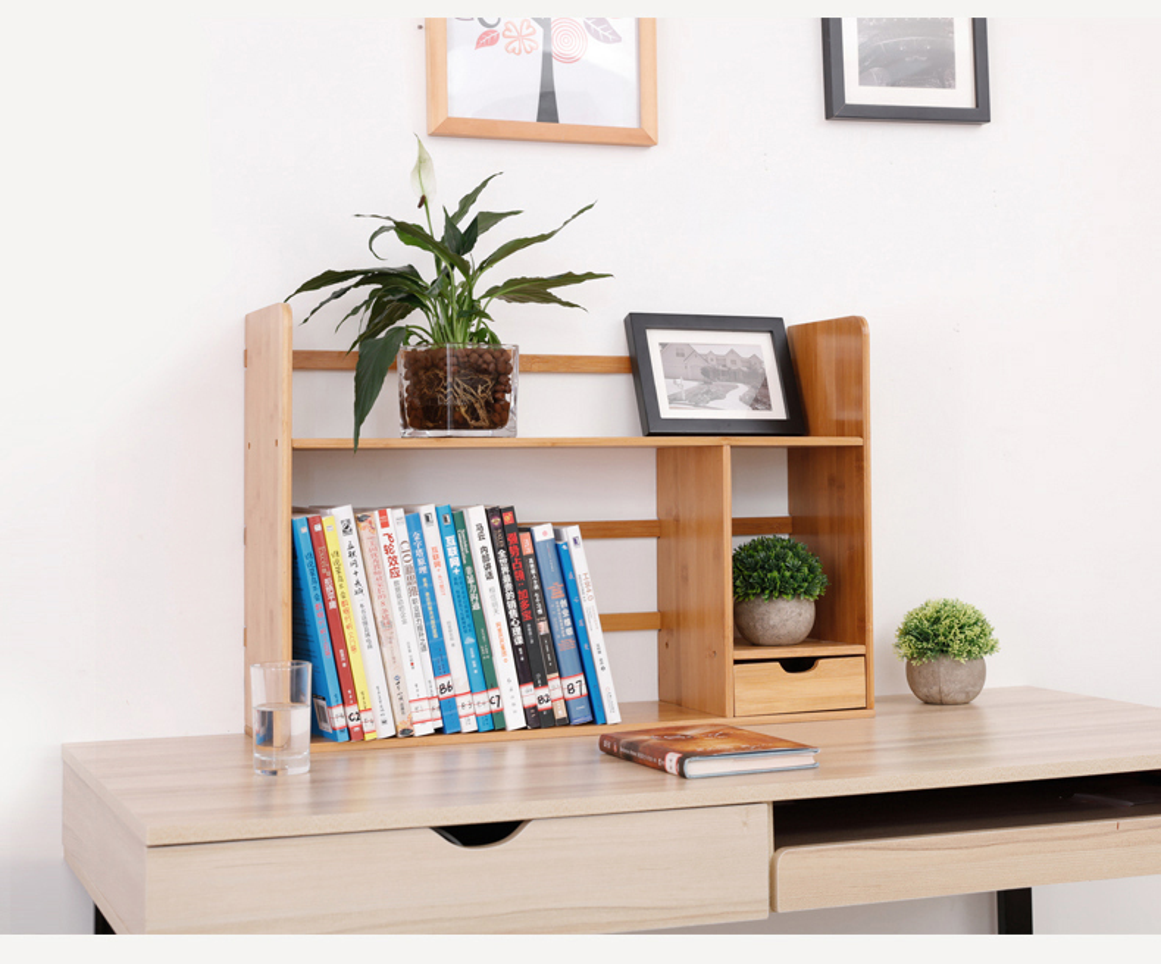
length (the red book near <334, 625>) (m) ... 0.22
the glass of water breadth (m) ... 0.05
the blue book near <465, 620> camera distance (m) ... 1.91
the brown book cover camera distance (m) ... 1.75
